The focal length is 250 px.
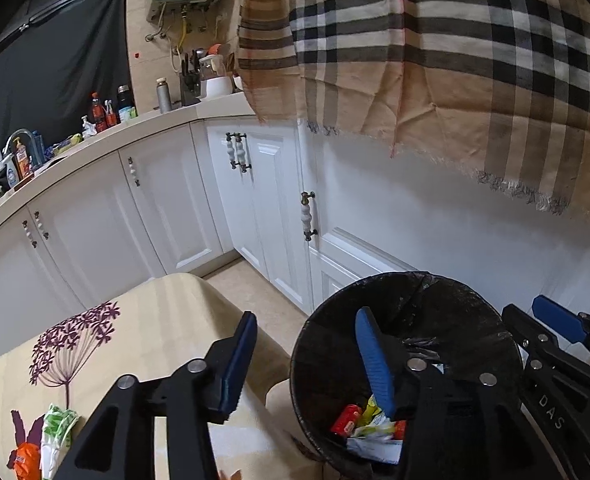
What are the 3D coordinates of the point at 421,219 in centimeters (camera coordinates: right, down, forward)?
(18.5, -3.3, 33.6)

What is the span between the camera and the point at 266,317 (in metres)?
0.942

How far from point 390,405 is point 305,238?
0.515 meters

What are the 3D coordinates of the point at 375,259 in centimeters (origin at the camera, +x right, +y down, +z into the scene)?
(15.0, 3.6, 45.5)

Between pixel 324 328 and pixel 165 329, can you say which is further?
pixel 324 328

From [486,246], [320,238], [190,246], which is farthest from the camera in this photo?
[190,246]

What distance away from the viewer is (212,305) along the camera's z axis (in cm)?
22.6

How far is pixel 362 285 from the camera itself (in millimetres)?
316

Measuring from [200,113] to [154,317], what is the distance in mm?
813

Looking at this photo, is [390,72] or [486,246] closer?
[390,72]

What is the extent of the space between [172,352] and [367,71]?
344 mm

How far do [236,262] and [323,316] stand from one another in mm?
1008

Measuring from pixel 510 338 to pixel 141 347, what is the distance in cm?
39.5

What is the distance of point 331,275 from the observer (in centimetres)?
60.0

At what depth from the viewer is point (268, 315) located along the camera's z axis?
94.9 centimetres

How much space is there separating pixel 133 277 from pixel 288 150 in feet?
2.853

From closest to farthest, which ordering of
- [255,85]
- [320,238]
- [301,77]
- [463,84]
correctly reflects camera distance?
1. [463,84]
2. [301,77]
3. [255,85]
4. [320,238]

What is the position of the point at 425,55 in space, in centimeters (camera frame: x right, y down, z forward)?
(12.8, -19.1, 17.9)

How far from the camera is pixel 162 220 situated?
928 mm

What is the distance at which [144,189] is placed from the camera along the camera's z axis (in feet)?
2.707

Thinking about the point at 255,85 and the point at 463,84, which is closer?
the point at 463,84

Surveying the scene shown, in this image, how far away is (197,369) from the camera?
0.073m

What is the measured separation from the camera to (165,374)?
155 millimetres
